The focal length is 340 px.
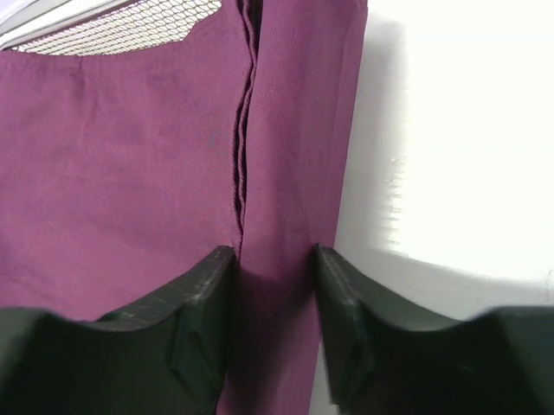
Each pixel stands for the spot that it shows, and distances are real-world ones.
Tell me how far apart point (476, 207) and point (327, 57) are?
0.286 ft

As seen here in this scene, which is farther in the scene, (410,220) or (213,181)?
(213,181)

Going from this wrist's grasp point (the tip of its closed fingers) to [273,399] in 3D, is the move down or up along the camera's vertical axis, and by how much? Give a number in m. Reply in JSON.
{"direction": "down", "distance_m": 0.048}

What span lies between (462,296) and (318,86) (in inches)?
4.15

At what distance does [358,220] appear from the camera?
17.1 cm

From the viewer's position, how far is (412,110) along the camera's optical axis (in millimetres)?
159

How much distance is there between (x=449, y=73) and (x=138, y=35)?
0.767ft

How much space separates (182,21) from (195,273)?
0.207 m

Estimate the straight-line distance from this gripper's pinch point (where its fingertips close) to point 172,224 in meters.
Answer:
0.068

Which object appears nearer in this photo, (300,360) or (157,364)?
(157,364)

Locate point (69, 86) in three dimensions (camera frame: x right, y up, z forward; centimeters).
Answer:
(-17.3, 10.1, 28.4)

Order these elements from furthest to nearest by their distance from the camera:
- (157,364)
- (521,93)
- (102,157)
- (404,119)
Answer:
1. (102,157)
2. (404,119)
3. (521,93)
4. (157,364)

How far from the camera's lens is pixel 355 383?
0.228 feet

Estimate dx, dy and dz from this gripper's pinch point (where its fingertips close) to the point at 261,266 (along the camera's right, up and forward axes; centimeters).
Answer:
(-0.2, -0.2, -3.4)

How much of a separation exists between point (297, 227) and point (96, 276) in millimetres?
156

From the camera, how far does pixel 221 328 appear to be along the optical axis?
10.6 centimetres

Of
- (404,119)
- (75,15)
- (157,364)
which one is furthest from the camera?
(75,15)

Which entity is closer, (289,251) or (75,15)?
(289,251)

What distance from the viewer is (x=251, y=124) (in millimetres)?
121

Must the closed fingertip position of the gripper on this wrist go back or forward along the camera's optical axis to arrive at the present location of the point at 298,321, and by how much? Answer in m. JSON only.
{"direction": "back", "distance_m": 0.026}

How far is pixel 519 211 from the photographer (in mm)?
133

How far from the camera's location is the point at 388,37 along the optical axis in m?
0.168

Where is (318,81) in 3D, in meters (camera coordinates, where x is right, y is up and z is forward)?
(0.016, 0.045, 0.122)

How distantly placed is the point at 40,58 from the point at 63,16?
125mm

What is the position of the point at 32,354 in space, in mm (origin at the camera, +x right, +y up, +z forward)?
(-22, -14, 31)

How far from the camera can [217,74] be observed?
197 millimetres

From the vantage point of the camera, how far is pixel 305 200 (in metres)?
0.122
